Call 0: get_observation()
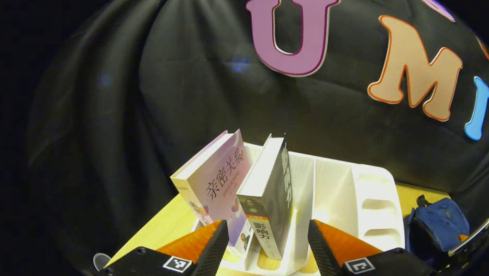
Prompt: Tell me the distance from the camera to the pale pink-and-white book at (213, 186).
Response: ~206 millimeters

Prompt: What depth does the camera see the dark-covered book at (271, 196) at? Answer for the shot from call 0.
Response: ~179 millimeters

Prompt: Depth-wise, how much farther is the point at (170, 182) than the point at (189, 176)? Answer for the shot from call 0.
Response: ~530 millimeters

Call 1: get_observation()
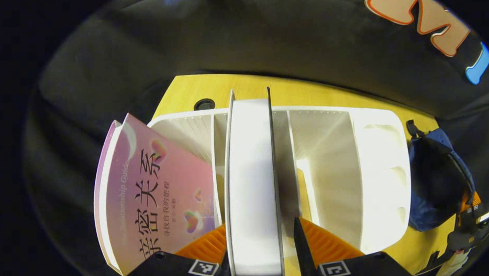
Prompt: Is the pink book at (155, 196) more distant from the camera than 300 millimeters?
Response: no

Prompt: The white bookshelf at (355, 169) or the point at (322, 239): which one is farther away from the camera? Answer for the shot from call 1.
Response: the white bookshelf at (355, 169)

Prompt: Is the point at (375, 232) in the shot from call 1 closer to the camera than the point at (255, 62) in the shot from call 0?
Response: yes

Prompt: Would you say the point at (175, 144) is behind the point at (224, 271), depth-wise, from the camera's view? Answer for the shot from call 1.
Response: yes

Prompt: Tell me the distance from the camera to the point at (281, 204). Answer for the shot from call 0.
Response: ~231 millimeters

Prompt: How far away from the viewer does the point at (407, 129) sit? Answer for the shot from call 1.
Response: ~360 millimeters

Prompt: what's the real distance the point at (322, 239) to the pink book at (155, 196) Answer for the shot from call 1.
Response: ~140 millimeters

